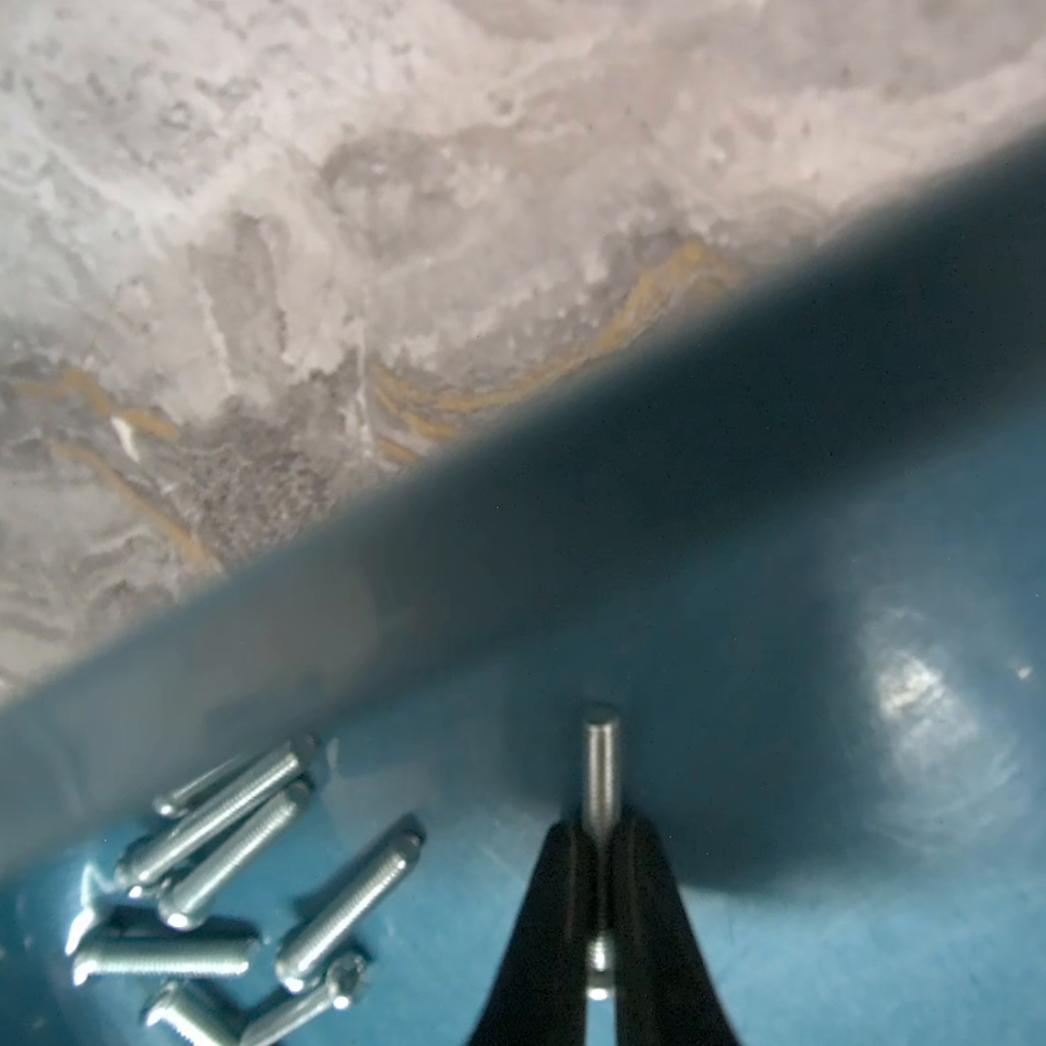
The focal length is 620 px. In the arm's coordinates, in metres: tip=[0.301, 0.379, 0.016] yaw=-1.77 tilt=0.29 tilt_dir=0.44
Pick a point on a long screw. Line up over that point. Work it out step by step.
Long screw: at (187, 901)
Where the gripper would land: (614, 841)
Gap right in the image ≈ -0.074 m
Gap up in the image ≈ -0.017 m
Image right, in the arm's axes = (cos(yaw), sin(yaw)) = (cos(-1.77), sin(-1.77)) = (-0.198, -0.980)
Image up, in the arm's axes = (-sin(yaw), cos(yaw)) = (0.980, -0.198)
Move = gap right × image right + gap up × image up = -0.074 × (-0.198, -0.980) + (-0.017) × (0.980, -0.198) = (-0.002, 0.076) m
Target = tip + move = (0.301, 0.379) + (-0.002, 0.076) = (0.299, 0.455) m
Distance to move = √((-0.002)² + 0.076²) = 0.076 m
Lined up to begin with (within 0.02 m)? 0.076 ≥ 0.02, so no
